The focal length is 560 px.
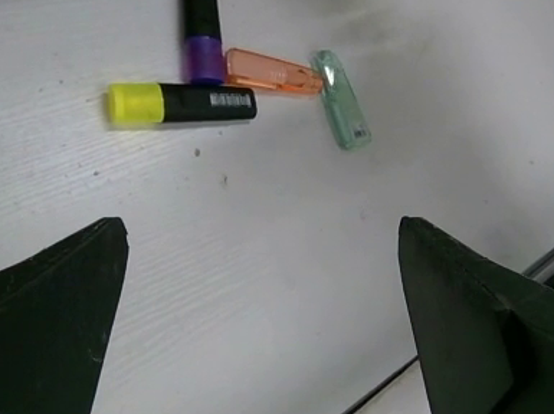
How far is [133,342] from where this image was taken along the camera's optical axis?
1.120 ft

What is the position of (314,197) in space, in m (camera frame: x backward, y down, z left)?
(-0.428, -0.008, -0.028)

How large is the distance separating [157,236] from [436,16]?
36.4 centimetres

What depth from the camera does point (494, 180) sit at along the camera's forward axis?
536mm

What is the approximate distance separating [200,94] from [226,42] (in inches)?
2.41

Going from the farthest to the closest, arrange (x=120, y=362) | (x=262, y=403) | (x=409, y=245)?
(x=262, y=403), (x=120, y=362), (x=409, y=245)

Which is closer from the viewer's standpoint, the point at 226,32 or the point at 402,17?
the point at 226,32

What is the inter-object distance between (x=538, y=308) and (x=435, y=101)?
1.514ft

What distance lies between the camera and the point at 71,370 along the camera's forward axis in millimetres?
113

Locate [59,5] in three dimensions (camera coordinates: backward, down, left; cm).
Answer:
(-35.9, -13.2, 14.2)

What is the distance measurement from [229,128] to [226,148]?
1.6 cm

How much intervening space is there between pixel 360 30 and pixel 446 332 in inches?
16.68

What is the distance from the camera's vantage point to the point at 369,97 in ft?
1.566

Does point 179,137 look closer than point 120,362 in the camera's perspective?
No

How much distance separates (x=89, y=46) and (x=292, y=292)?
21.7 cm

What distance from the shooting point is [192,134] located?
0.388 m

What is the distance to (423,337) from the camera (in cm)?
12.6

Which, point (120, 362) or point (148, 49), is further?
point (148, 49)

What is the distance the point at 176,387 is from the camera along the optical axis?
0.349 meters

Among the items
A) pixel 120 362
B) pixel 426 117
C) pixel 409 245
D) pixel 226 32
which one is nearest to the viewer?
pixel 409 245

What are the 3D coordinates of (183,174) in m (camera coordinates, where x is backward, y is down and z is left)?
(-0.379, -0.022, 0.063)

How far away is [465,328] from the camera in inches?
3.80

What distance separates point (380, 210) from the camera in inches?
18.01
